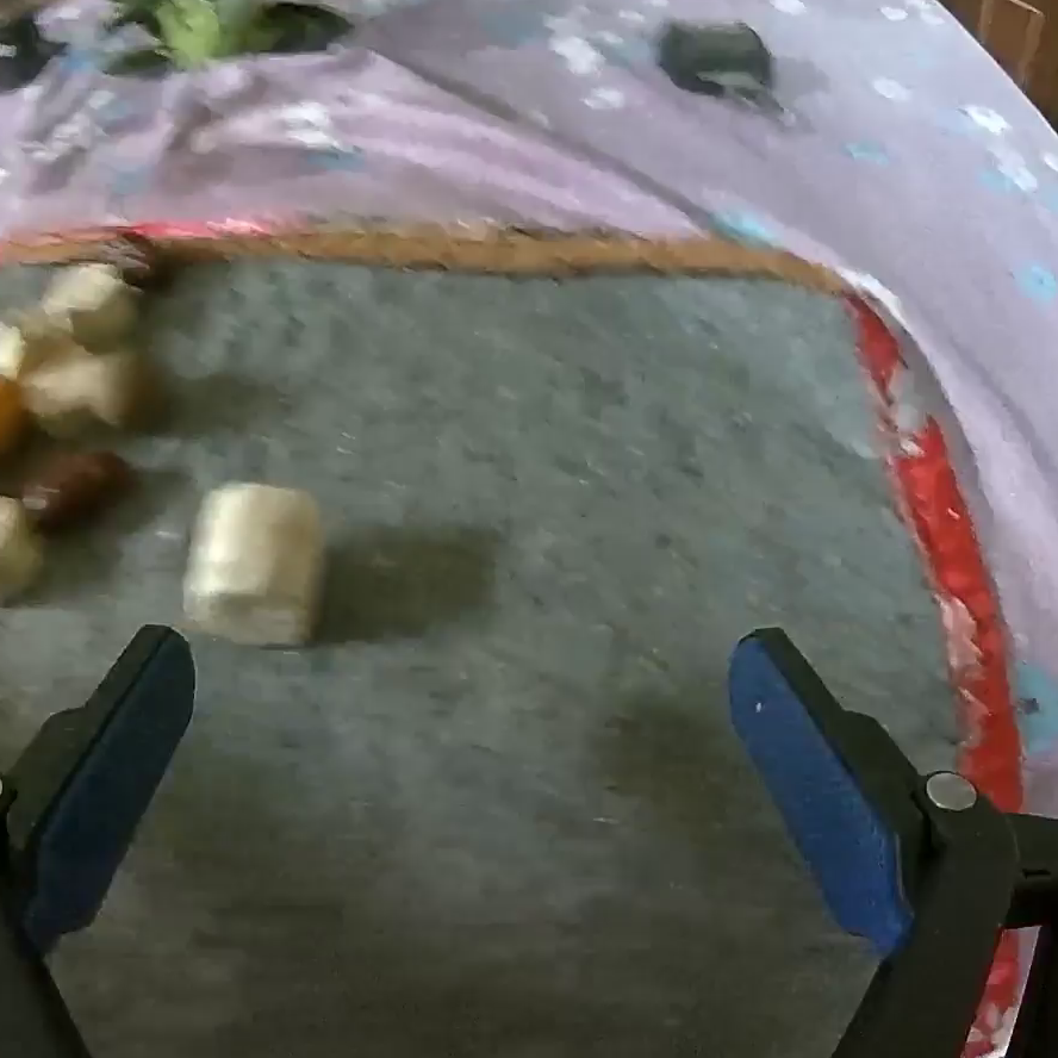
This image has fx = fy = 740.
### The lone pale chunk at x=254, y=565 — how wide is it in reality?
30 mm

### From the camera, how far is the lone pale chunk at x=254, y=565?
145 mm

